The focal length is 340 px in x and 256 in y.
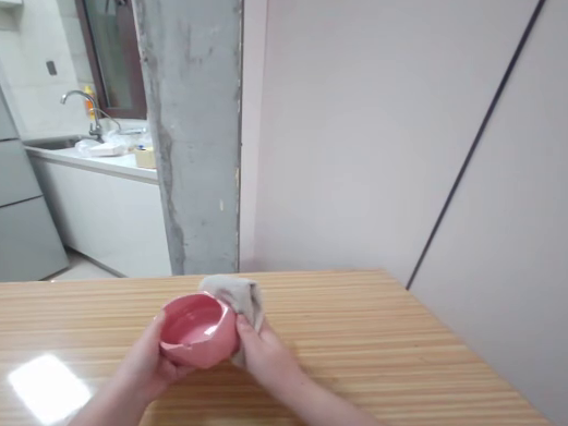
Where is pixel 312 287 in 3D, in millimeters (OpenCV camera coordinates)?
(47, 175, 613)

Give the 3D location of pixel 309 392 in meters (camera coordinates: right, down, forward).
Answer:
(0.024, 0.226, 0.316)

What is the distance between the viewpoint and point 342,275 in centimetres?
66.2

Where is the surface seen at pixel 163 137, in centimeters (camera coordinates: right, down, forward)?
(-28.5, -23.6, 77.4)

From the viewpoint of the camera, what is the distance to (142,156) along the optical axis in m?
1.060

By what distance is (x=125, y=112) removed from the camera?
76.69 inches

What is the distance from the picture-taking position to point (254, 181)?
0.771 meters

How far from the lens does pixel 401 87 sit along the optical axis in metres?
0.695

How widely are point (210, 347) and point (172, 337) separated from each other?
0.288 ft

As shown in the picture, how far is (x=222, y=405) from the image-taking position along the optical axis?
0.353 m

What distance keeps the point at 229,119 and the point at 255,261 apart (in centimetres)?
47.4

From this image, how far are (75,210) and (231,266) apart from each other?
107.8cm

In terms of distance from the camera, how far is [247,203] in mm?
802

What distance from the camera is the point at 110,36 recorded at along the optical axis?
1.729 m

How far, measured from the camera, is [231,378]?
1.298 feet
